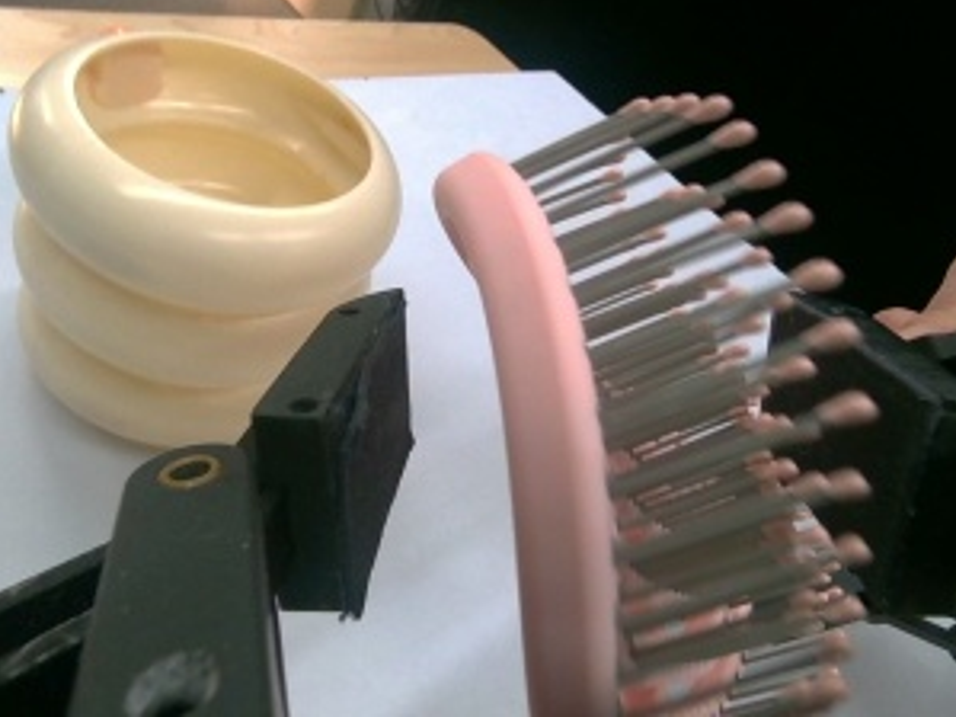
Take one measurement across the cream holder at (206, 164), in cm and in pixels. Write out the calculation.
Actual size ≈ 10.2 cm
Edges: (14, 240), (391, 240)
Size in the image = 391 − 14 = 377 px
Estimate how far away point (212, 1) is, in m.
1.772
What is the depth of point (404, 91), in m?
0.453
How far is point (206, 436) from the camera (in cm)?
21.5
